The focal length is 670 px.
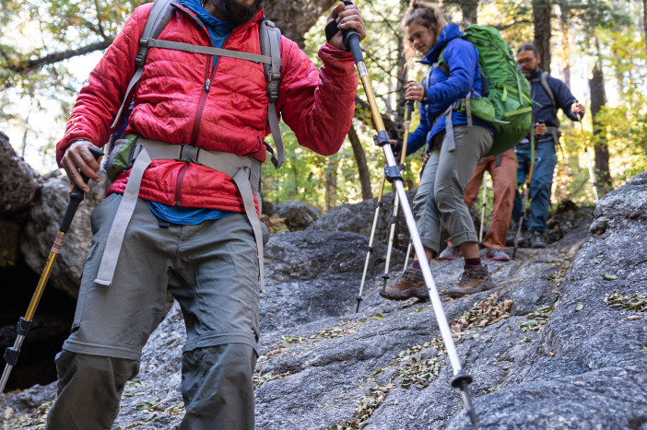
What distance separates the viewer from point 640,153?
15823mm

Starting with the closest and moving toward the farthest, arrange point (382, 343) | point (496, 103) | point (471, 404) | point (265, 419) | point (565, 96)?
1. point (471, 404)
2. point (265, 419)
3. point (382, 343)
4. point (496, 103)
5. point (565, 96)

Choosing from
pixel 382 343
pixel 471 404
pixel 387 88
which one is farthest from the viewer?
pixel 387 88

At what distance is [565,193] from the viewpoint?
23.3 metres

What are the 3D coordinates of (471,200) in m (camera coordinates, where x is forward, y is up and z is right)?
(9.09, 0.19, 1.98)

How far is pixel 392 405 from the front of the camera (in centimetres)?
405

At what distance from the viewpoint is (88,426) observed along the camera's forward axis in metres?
3.03

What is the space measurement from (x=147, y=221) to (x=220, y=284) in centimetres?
47

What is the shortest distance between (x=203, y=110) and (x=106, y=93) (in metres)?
0.65

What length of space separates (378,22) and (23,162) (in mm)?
12010

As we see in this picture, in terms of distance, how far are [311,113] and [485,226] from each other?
9604 millimetres

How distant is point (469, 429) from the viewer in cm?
227

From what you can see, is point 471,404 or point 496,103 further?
point 496,103

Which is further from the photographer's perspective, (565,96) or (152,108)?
(565,96)

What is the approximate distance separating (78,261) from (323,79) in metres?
7.05

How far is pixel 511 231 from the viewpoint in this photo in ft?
36.3

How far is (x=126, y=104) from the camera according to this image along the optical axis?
3.51 m

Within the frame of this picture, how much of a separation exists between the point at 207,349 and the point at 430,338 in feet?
9.04

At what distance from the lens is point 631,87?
18.7m

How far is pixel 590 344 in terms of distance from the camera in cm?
308

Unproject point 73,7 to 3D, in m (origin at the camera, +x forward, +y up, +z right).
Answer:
(13.71, 4.27, -5.17)

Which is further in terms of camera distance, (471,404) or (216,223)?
(216,223)

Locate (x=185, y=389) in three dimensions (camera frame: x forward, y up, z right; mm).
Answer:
(2965, -789, -624)
